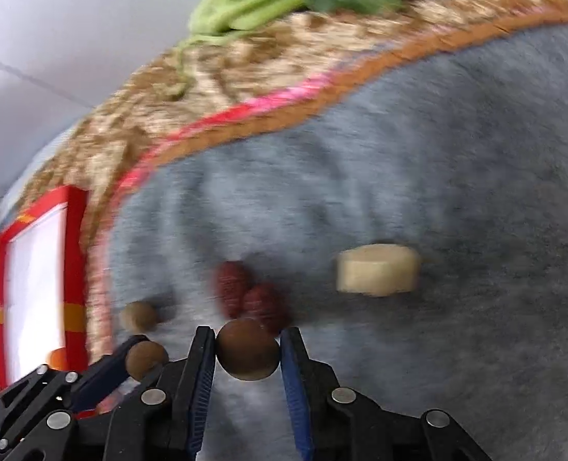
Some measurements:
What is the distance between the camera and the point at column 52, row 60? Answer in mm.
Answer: ~238 mm
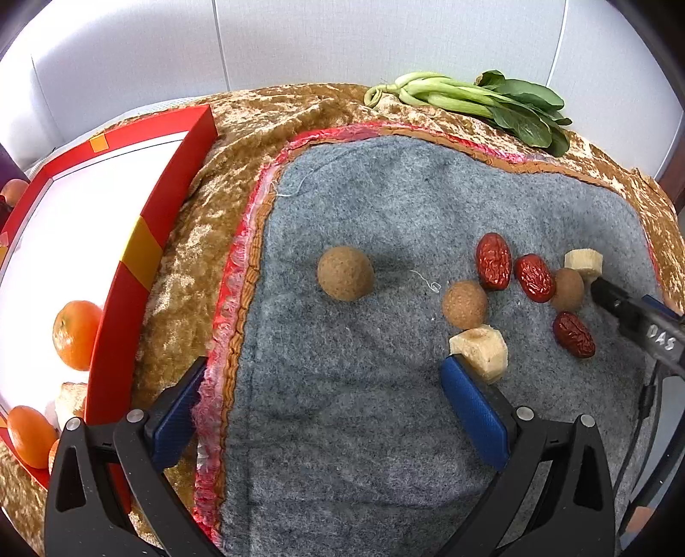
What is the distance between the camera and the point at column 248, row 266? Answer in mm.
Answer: ~110 mm
